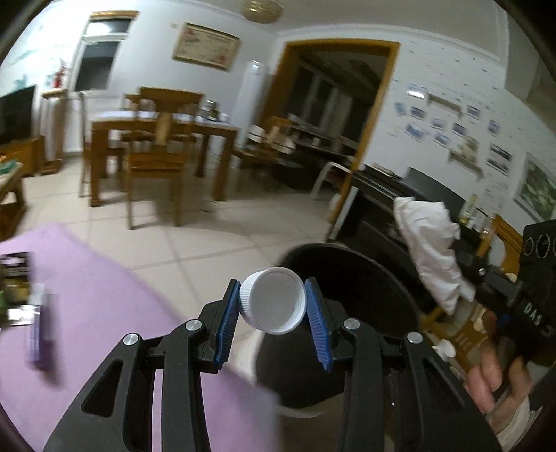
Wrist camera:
What depth would a depth sensor at the camera report for the white plastic bottle cap at x=273, y=301? Tell me briefly.
Answer:
Approximately 0.4 ft.
Checking: how far is point x=203, y=85 from my camera right now? Tell me briefly.
Answer:
Around 9.0 ft.
Calculate the distance from the round black trash bin at x=365, y=278 to the white plastic bottle cap at x=273, y=301. Tell me briefly.
Answer:
Roughly 1.2 ft in a straight line.
Report the depth value at the round black trash bin at x=365, y=278. Tell me briefly.
Answer:
The depth is 1.4 ft.
The purple-clothed table at x=90, y=278 further away than point x=309, y=96? Reply YES or NO.
Answer:
NO
So how far is point x=159, y=285 from the purple-clothed table at x=90, y=278? Tell me briefly.
Answer:
I get 3.3 ft.
